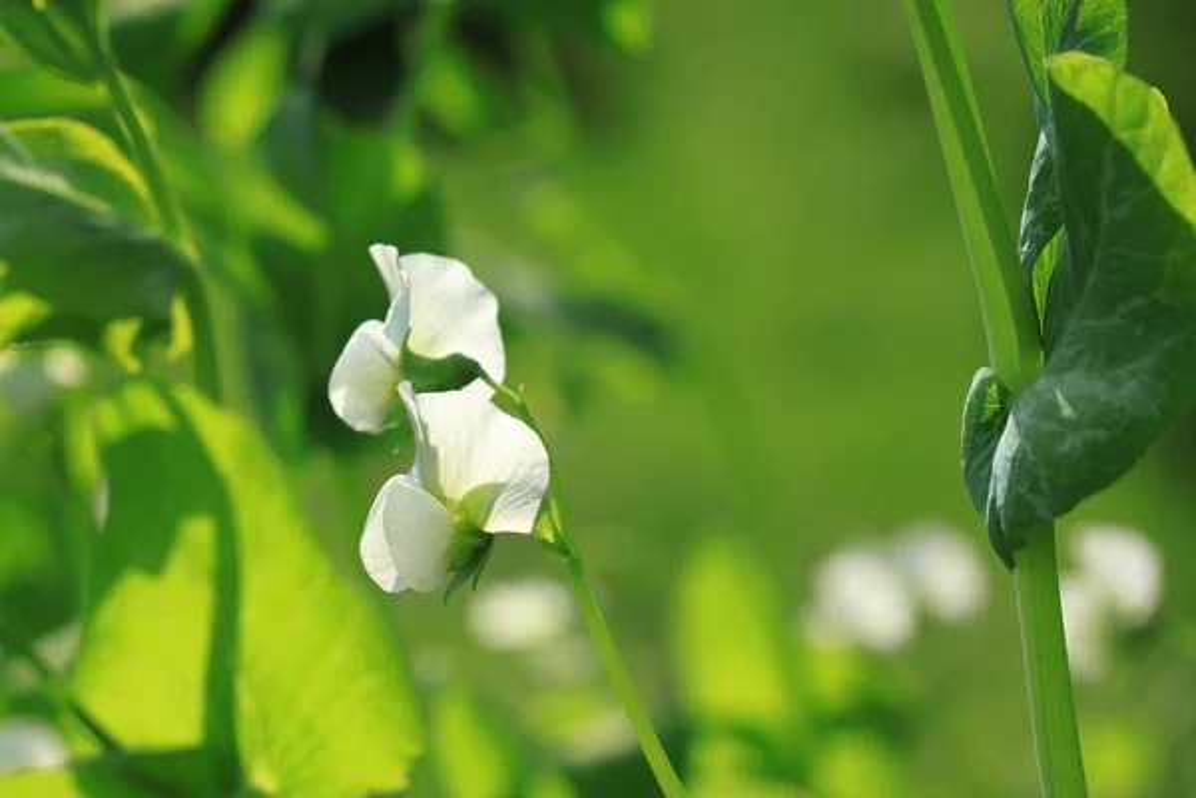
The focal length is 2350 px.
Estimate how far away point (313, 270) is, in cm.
48.6
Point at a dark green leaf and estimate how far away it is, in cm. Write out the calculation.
Position in the image: (985, 445)
Edges: (981, 370), (1009, 567)
Size in the image = √((1009 − 981)² + (567 − 370)²) = 199 px
Physical size ≈ 2.6 cm
Depth = focal length × physical size ÷ size in the image = 2350 × 2.6 ÷ 199 = 30.7 cm
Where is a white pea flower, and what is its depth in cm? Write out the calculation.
Position in the image: (453, 491)
Edges: (383, 589), (507, 415)
Size in the image = √((507 − 383)² + (589 − 415)²) = 214 px
Physical size ≈ 2.7 cm
Depth = focal length × physical size ÷ size in the image = 2350 × 2.7 ÷ 214 = 29.6 cm
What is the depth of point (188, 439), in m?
0.371
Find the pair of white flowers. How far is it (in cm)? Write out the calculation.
Position in the image: (445, 423)
Edges: (417, 256), (445, 579)
Size in the image = √((445 − 417)² + (579 − 256)²) = 324 px
Physical size ≈ 4.1 cm
Depth = focal length × physical size ÷ size in the image = 2350 × 4.1 ÷ 324 = 29.7 cm
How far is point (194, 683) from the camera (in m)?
0.384
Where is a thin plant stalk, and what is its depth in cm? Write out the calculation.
Position in the image: (164, 212)
Edges: (96, 20), (220, 392)
Size in the image = √((220 − 96)² + (392 − 20)²) = 392 px
Physical size ≈ 6.3 cm
Depth = focal length × physical size ÷ size in the image = 2350 × 6.3 ÷ 392 = 37.8 cm
